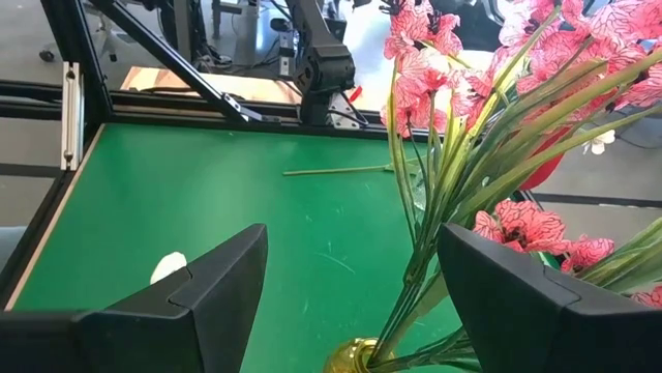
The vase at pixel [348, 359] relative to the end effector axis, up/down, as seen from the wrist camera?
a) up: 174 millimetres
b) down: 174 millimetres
b
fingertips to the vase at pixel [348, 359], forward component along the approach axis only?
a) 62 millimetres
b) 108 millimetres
b
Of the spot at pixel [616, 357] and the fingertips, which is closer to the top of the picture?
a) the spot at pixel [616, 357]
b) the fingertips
b
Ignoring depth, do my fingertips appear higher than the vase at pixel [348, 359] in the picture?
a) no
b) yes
b
